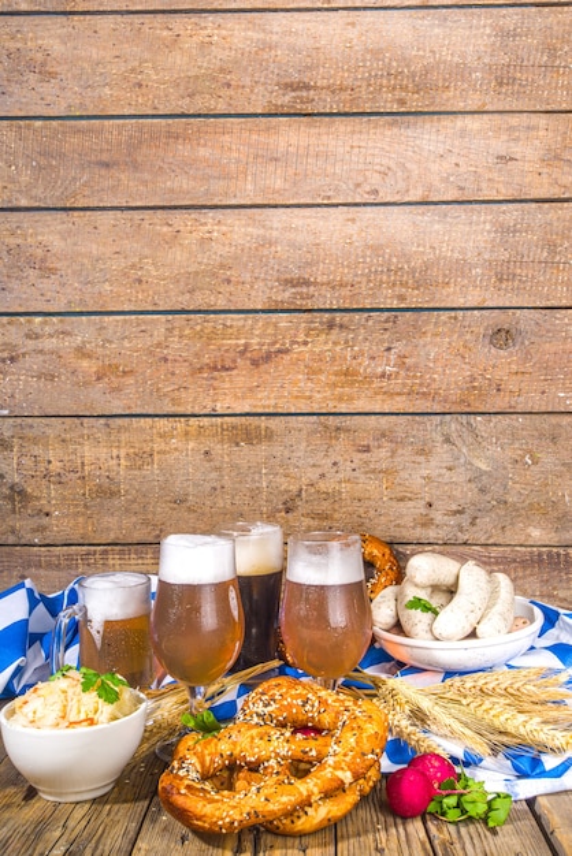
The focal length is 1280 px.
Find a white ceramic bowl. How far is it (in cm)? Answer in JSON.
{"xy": [465, 646], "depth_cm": 107.1}
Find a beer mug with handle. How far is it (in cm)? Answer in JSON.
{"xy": [110, 626], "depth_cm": 106.8}
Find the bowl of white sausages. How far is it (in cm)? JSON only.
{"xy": [453, 617], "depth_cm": 108.3}
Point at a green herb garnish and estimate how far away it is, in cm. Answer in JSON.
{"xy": [470, 801], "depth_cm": 90.5}
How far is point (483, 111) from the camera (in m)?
1.292
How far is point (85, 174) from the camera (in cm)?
130.5
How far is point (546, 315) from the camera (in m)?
1.299
